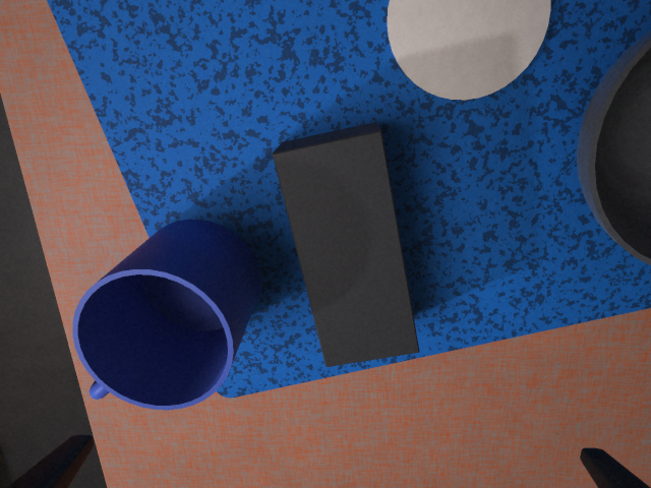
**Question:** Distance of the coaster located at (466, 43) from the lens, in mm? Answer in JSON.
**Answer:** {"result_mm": 275}

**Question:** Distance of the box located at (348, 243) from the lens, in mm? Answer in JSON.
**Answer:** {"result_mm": 275}

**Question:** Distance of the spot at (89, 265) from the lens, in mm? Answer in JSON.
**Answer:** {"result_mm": 340}

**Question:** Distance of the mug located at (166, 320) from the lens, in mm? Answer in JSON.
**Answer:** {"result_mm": 344}

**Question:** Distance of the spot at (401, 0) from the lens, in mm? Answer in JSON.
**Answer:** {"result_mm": 269}

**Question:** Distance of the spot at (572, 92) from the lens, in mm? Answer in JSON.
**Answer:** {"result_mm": 286}

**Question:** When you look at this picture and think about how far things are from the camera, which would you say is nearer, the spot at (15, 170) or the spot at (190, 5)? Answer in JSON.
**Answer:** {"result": "spot at (190, 5)"}

